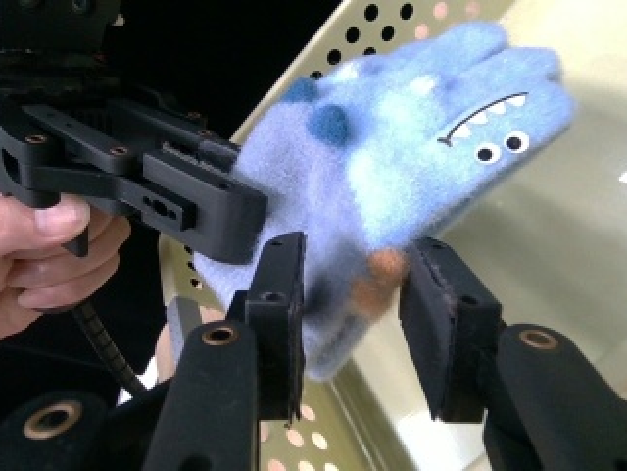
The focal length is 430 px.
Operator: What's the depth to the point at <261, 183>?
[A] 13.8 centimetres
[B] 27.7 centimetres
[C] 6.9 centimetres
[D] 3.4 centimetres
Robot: [A] 13.8 centimetres
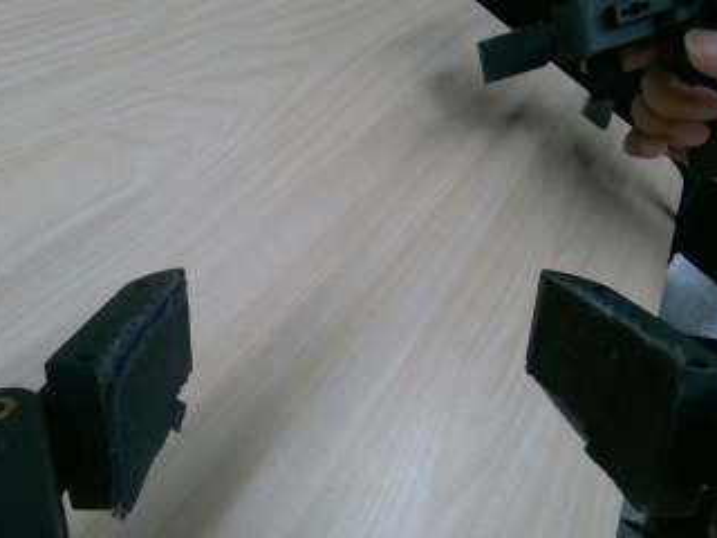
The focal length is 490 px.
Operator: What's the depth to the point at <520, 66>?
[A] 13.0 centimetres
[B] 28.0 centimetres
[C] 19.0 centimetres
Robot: [B] 28.0 centimetres
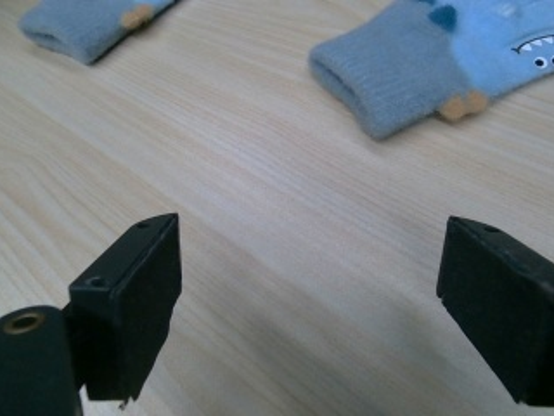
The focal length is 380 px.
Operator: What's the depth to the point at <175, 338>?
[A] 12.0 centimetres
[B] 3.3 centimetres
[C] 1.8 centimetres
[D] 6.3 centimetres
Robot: [A] 12.0 centimetres
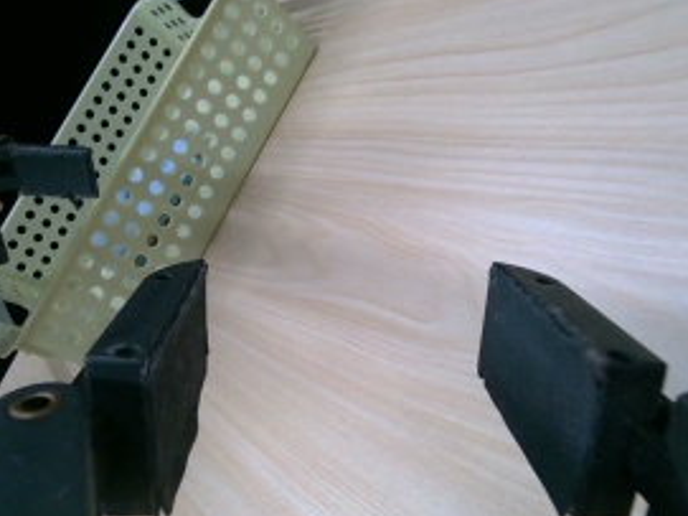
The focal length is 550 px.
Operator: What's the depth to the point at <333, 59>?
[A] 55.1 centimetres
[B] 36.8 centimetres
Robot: [B] 36.8 centimetres
